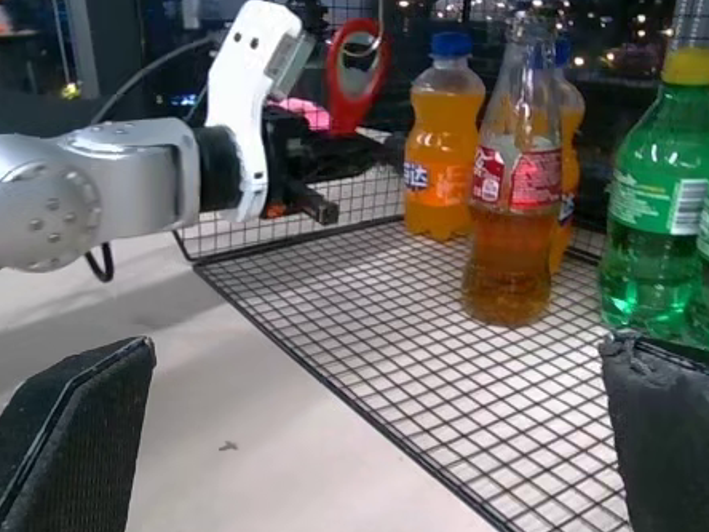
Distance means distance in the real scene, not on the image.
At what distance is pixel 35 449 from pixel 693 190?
0.337 metres

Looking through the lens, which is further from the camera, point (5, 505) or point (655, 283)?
point (655, 283)

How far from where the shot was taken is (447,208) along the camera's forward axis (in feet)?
1.584

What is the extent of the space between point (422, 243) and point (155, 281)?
201 millimetres

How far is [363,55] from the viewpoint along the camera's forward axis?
40.5cm

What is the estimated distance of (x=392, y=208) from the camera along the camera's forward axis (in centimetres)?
55.1

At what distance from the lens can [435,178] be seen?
47.6 cm

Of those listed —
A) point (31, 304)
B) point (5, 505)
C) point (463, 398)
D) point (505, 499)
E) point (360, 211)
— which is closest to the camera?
point (5, 505)

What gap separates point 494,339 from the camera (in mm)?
364

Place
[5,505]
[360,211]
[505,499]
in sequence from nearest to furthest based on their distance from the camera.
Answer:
[5,505] → [505,499] → [360,211]

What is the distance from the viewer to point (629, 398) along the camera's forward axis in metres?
0.092

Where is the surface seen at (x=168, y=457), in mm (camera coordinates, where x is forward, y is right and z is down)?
(264, -80, 82)

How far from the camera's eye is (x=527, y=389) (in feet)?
1.043

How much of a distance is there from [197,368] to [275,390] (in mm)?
49

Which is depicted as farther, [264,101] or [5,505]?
[264,101]

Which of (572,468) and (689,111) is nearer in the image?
(572,468)

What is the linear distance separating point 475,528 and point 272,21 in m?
0.264

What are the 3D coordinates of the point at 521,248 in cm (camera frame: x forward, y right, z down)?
(35.9, 9.3, -0.9)

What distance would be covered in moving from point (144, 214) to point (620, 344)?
10.66 inches

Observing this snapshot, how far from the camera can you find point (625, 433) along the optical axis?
0.092m

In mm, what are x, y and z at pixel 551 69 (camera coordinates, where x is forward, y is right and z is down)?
(359, 108, -107)

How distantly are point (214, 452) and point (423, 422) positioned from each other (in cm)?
9.5

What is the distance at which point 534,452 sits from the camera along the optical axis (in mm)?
272
